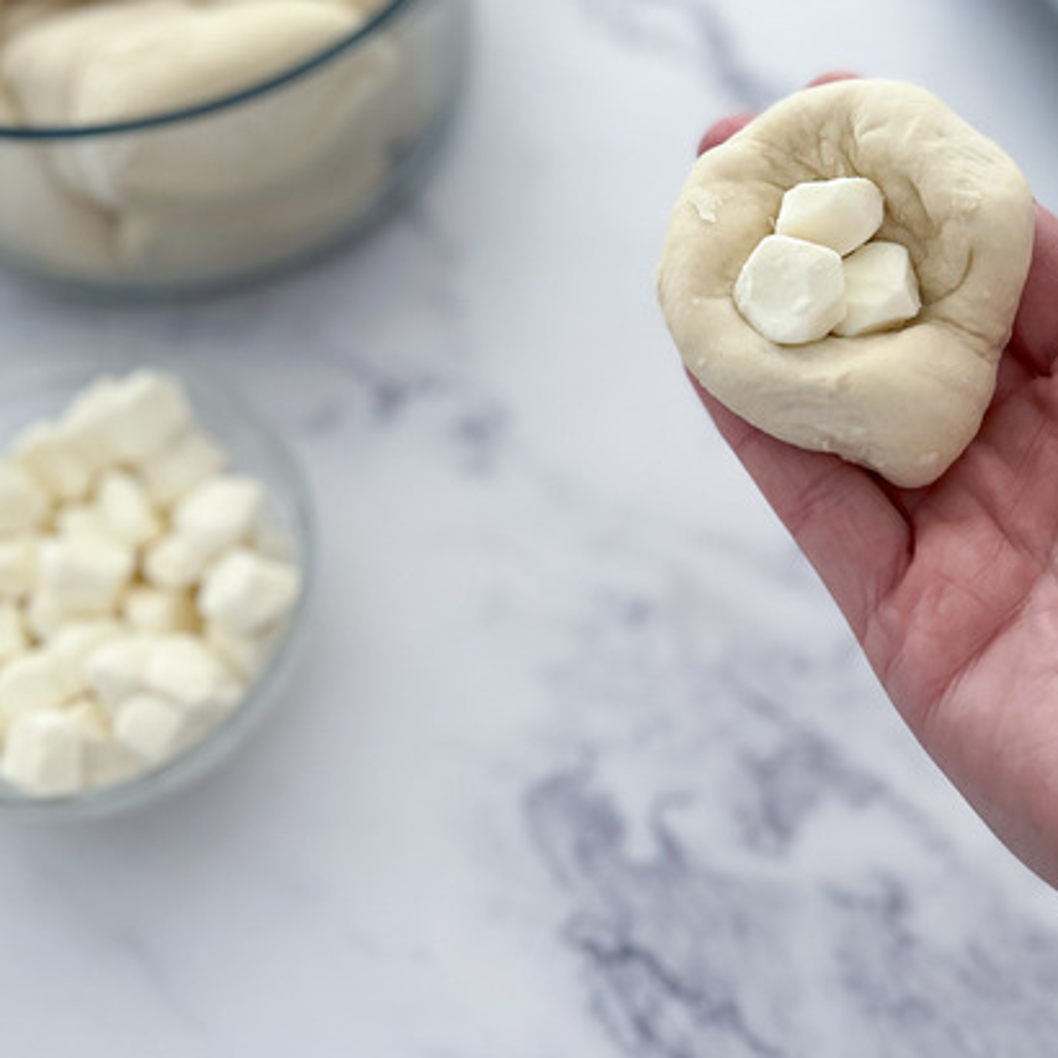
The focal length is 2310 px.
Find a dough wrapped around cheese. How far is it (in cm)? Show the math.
Pixel: (922, 210)
Opposite edges: (850, 81), (870, 468)
Span in pixels = sqrt((870 - 850)**2 + (468 - 81)**2) = 388 px
Real span ~ 6.8 cm
Distance = focal length * real span / span in pixels = 2310 * 6.8 / 388 = 40.5 cm
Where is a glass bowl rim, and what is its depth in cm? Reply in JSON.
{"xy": [176, 762], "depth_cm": 45.0}
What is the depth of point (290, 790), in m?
0.476
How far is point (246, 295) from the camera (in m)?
0.518
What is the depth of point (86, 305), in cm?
52.0
